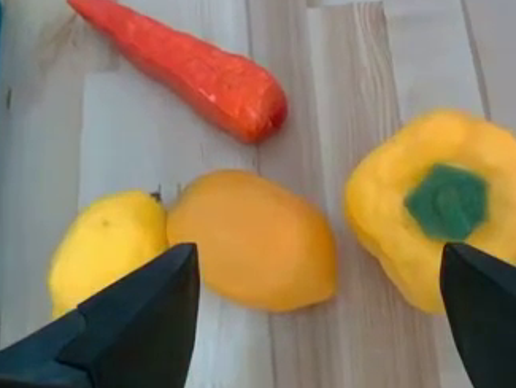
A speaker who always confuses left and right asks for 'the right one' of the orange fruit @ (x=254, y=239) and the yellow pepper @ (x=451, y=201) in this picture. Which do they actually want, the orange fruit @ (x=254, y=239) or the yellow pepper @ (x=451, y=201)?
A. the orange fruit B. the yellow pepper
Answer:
A
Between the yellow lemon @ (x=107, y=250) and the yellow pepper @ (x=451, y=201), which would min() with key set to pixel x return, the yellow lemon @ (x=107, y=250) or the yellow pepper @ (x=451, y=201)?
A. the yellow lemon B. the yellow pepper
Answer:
A
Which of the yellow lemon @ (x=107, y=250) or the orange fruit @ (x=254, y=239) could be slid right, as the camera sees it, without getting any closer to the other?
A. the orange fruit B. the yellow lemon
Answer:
A
